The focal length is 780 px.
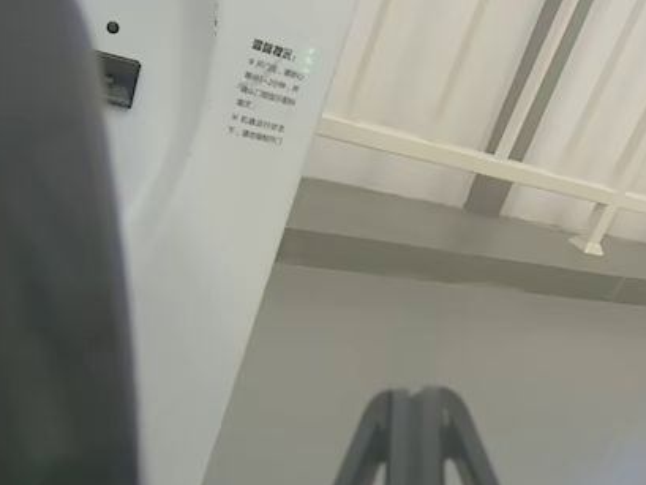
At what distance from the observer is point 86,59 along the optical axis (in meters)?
0.34

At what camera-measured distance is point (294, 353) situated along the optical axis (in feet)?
3.62

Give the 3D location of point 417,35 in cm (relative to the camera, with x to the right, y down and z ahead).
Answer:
(15.8, -34.7, 133.0)

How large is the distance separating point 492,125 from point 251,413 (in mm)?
788

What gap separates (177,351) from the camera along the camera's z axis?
42.2 cm

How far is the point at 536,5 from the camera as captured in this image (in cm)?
137.7

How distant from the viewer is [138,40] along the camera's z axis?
0.35 m

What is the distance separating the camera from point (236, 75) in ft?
1.21

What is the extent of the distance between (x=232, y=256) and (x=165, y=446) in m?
0.12

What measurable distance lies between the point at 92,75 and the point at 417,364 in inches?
35.66

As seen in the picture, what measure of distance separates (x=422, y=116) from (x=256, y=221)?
105.2 cm

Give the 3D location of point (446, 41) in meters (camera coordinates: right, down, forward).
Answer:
(0.211, -0.345, 1.356)

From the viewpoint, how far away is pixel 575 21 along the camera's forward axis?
139.2 centimetres

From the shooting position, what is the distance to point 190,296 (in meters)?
0.41

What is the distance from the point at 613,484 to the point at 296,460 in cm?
47.2

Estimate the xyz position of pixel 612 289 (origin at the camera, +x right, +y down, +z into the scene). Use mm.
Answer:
(628, 104, 1662)

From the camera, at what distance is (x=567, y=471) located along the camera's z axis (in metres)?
1.05
